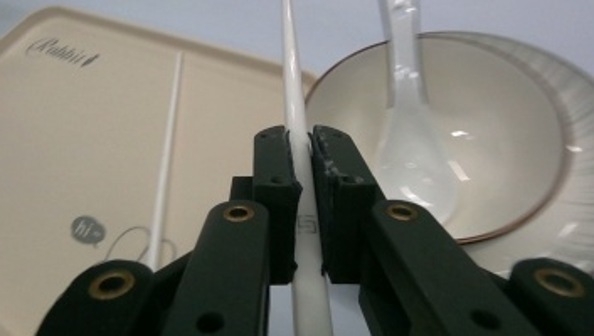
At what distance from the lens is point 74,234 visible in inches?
9.65

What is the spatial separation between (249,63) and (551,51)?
223 mm

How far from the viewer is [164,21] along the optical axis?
14.35 inches

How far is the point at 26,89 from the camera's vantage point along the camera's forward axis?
344mm

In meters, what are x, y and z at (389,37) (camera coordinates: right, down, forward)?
(0.049, -0.069, 0.197)

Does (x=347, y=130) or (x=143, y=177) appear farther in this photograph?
(x=143, y=177)

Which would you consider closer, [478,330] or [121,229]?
[478,330]

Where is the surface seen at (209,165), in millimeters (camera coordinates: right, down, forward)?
(-62, -2, 255)

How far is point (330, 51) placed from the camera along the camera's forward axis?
29.5cm

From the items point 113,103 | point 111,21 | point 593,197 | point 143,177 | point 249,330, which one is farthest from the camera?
point 111,21

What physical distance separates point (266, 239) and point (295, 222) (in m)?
0.017

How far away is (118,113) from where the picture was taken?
30.2cm

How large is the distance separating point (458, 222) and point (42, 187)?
0.293m

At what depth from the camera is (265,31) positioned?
1.068ft

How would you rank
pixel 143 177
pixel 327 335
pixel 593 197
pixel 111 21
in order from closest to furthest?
pixel 327 335 < pixel 593 197 < pixel 143 177 < pixel 111 21

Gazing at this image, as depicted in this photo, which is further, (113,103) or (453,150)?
(113,103)

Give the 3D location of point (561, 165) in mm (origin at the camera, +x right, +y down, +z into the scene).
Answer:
(111, -1, 158)

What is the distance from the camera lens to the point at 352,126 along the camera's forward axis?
208 millimetres

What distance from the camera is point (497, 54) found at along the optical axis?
184 millimetres

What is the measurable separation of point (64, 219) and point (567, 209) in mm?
317

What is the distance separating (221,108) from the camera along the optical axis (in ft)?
0.926

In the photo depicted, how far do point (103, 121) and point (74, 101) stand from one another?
4.9cm

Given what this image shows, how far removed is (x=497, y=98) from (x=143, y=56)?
294 mm
